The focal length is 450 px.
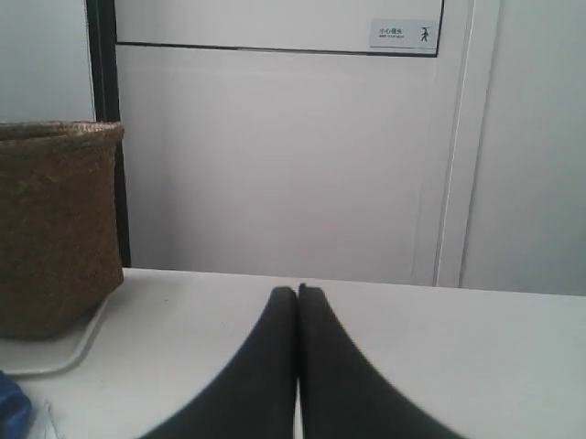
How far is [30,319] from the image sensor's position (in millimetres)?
520

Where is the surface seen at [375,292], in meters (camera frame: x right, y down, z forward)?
(0.132, 0.145, 0.703)

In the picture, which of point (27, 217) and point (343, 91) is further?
point (343, 91)

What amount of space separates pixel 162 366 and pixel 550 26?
3.295 feet

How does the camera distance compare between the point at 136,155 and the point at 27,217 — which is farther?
the point at 136,155

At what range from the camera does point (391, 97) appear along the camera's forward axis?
1.07 m

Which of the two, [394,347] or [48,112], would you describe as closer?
[394,347]

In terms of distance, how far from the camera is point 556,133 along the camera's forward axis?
3.379 ft

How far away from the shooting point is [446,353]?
556mm

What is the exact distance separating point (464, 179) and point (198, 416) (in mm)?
1108

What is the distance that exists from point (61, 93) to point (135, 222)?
35.7 centimetres

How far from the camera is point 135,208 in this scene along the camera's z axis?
1.18m

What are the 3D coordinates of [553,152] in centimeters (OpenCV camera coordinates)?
(60.0, -10.8, 104.2)

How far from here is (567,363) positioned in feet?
1.79

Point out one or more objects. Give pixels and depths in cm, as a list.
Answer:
- woven brown basket (55, 228): 51.4 cm

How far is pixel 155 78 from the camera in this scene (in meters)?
1.10

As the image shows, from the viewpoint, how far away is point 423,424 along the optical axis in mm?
62

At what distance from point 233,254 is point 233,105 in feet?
1.27
